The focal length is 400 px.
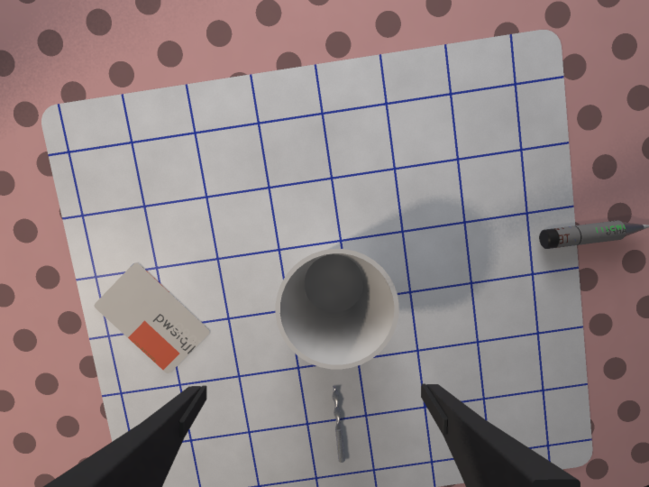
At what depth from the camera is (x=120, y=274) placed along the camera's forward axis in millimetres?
337

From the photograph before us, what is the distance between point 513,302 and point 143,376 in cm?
32.3

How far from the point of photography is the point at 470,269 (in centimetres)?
33.8

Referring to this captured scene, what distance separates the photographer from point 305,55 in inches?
12.56

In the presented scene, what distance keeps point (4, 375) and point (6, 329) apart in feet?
0.136

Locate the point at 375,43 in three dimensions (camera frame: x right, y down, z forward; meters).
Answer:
(0.040, -0.158, 0.318)

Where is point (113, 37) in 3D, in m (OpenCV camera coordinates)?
(-0.166, -0.162, 0.317)

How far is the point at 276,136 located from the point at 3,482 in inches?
15.34

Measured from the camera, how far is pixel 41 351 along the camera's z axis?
0.346m

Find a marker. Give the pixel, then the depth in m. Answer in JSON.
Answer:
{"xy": [588, 234], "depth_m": 0.319}

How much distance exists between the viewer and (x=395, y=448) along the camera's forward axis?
356 millimetres

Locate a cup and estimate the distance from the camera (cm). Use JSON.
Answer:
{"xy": [337, 308], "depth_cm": 33.7}

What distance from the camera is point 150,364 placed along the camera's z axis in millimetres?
347

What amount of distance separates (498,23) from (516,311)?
0.765 ft

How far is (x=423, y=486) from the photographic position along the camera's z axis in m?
0.360

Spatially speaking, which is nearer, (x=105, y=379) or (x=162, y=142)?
(x=162, y=142)

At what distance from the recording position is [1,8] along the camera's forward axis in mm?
314

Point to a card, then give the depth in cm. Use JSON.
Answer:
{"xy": [151, 317], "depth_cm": 34.1}

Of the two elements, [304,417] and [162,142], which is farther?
[304,417]

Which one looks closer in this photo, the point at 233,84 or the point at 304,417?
the point at 233,84
